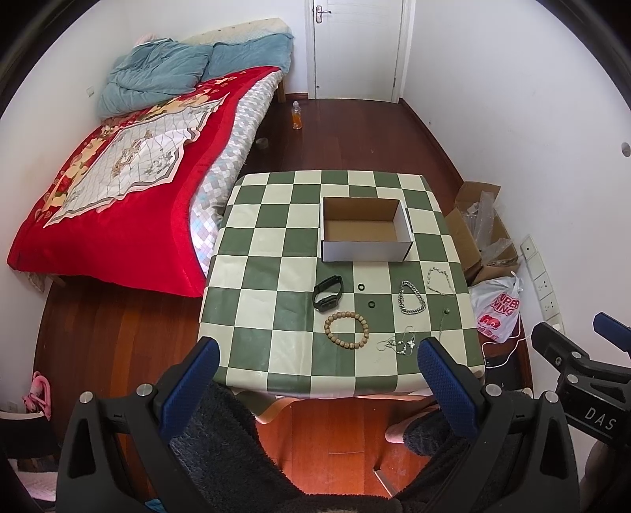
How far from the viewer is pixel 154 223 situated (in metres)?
0.542

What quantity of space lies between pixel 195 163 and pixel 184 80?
1.379 meters

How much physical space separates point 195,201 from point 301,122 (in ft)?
5.108

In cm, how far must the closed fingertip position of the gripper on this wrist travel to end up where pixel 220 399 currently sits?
31.4

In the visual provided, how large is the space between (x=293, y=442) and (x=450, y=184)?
163.5 cm

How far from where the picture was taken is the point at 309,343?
0.423m

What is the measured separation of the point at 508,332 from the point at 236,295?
1.012 meters

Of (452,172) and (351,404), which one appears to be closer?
(351,404)

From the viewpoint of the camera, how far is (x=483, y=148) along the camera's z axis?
972 millimetres

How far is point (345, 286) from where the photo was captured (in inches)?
18.97

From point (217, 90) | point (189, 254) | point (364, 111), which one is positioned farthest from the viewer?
point (364, 111)

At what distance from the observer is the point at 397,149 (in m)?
1.534

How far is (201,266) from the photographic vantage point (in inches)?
24.89

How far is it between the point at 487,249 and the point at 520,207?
0.267 meters

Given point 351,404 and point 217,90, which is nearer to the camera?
point 351,404

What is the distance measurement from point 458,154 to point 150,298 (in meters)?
1.951

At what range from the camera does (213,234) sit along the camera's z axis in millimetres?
589

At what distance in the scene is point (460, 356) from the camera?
15.55 inches

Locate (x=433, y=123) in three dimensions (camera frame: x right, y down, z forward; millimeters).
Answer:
(911, -1132, 1495)

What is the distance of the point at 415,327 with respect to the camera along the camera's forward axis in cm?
43.4

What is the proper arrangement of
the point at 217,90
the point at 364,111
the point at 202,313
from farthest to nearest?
the point at 364,111
the point at 217,90
the point at 202,313

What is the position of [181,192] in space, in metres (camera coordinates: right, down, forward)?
(-0.373, -0.207, 0.565)

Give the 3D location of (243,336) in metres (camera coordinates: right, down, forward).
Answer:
(-0.139, 0.130, 0.429)

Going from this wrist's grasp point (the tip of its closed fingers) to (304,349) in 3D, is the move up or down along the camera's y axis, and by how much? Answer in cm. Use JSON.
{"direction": "down", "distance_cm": 11.2}

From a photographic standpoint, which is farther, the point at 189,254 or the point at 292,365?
the point at 189,254

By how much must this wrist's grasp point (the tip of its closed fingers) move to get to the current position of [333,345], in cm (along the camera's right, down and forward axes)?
(2.9, 10.5, 29.1)

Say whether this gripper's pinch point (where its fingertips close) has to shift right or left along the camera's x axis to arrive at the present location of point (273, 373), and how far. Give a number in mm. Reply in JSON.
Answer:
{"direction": "left", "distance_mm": 77}
